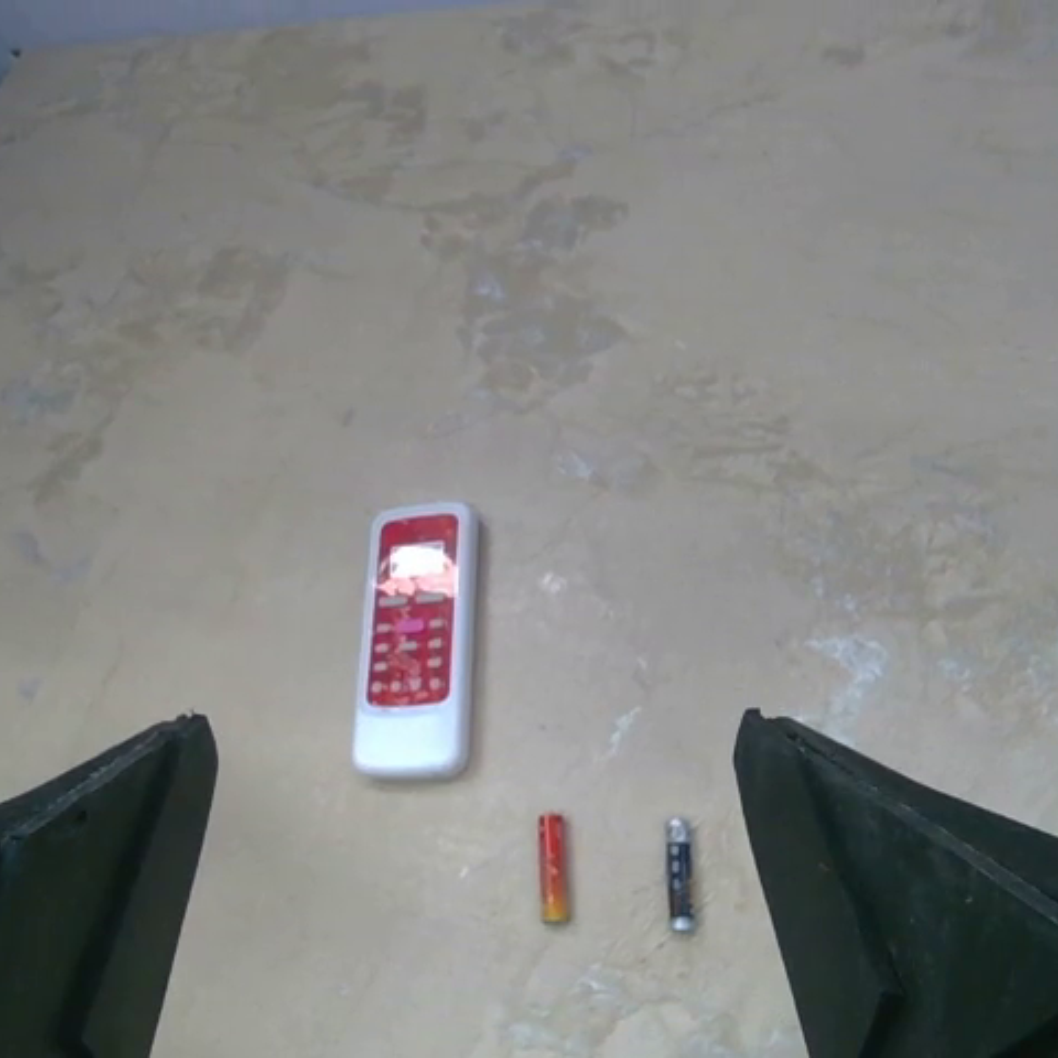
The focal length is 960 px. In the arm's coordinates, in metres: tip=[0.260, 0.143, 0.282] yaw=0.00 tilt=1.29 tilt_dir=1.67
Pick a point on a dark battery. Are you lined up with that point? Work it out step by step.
Dark battery: at (679, 871)
Going straight down, the gripper lands at: (711, 897)
Gap right in the picture ≈ -0.010 m
Gap up in the picture ≈ 0.009 m
Picture right, in the arm's axes = (cos(yaw), sin(yaw)) = (cos(0.00), sin(0.00)) = (1.000, 0.000)
Picture up, in the arm's axes = (-sin(yaw), cos(yaw)) = (0.000, 1.000)
Move = gap right · picture right + gap up · picture up = -0.010 · (1.000, 0.000) + 0.009 · (0.000, 1.000) = (-0.010, 0.009) m
New position = tip + move = (0.260, 0.143) + (-0.010, 0.009) = (0.250, 0.152) m
Length of the move = √((-0.010)² + 0.009²) = 0.013 m
Lined up (within 0.02 m)? 0.013 < 0.02, so yes
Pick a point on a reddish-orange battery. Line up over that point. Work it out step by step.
Reddish-orange battery: at (554, 867)
Going straight down, the gripper lands at: (711, 897)
Gap right in the picture ≈ -0.062 m
Gap up in the picture ≈ 0.013 m
Picture right, in the arm's axes = (cos(yaw), sin(yaw)) = (cos(0.00), sin(0.00)) = (1.000, 0.000)
Picture up, in the arm's axes = (-sin(yaw), cos(yaw)) = (0.000, 1.000)
Move = gap right · picture right + gap up · picture up = -0.062 · (1.000, 0.000) + 0.013 · (0.000, 1.000) = (-0.062, 0.013) m
New position = tip + move = (0.260, 0.143) + (-0.062, 0.013) = (0.198, 0.156) m
Length of the move = √((-0.062)² + 0.013²) = 0.063 m
Lined up to begin with (within 0.02 m)? 0.063 ≥ 0.02, so no
